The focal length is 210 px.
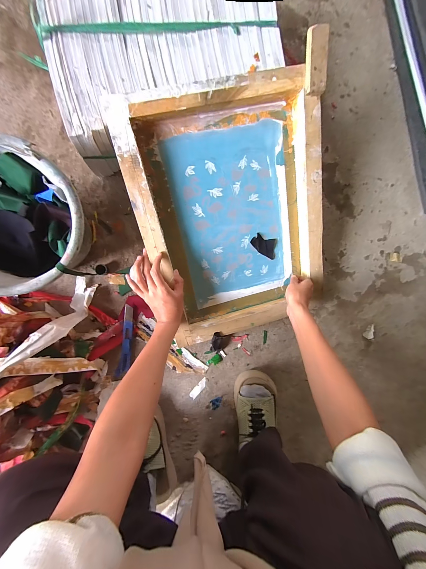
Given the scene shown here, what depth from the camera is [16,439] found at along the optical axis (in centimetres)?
36.7

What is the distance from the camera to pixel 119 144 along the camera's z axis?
0.341m

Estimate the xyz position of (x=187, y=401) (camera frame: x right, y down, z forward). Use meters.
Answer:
(-0.064, 0.288, 0.512)

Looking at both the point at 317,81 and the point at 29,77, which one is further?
the point at 29,77

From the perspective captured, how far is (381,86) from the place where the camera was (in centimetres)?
57.4

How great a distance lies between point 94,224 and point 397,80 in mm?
900

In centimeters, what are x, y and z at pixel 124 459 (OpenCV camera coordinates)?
(-9.2, 18.2, 21.7)

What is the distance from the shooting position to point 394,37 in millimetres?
569

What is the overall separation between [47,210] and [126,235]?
15.5cm

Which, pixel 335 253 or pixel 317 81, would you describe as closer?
pixel 317 81

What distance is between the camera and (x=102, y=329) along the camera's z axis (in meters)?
0.498

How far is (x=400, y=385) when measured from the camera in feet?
1.953

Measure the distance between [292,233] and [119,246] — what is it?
0.407 metres

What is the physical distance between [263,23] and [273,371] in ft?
2.410

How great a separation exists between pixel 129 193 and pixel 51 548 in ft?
1.340

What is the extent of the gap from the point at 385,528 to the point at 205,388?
38.2 cm

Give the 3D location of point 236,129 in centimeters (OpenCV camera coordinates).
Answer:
(4.6, -29.5, 39.6)

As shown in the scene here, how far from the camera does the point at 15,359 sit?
32.8 cm

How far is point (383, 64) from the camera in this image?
0.576m

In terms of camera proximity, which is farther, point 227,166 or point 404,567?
point 227,166

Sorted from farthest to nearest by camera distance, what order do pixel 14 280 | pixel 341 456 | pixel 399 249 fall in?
pixel 399 249 > pixel 14 280 > pixel 341 456

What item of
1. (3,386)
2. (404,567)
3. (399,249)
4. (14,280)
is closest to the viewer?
(404,567)

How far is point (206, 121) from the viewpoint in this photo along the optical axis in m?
0.385
